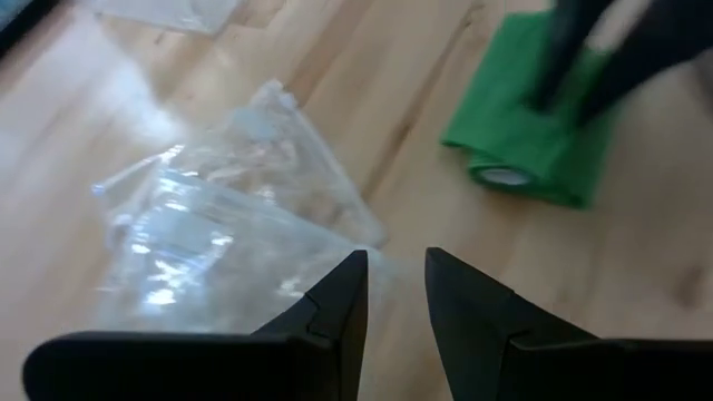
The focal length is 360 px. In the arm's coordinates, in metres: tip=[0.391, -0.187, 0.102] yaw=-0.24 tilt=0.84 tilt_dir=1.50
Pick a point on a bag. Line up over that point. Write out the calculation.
Bag: at (224, 212)
Spot straight below the gripper: (414, 323)
Error right in the picture ≈ -0.128 m
Error up in the picture ≈ 0.079 m
Picture right, in the arm's axes = (cos(yaw), sin(yaw)) = (cos(-0.24), sin(-0.24)) = (0.971, -0.238)
Picture up, in the arm's axes = (-sin(yaw), cos(yaw)) = (0.238, 0.971)
Move = error right × picture right + error up × picture up = -0.128 × (0.971, -0.238) + 0.079 × (0.238, 0.971) = (-0.105, 0.107) m
Target = tip + move = (0.391, -0.187) + (-0.105, 0.107) = (0.286, -0.080) m
Length of the move = √((-0.105)² + 0.107²) = 0.150 m
Lined up before moving (within 0.02 m)? 0.150 ≥ 0.02, so no
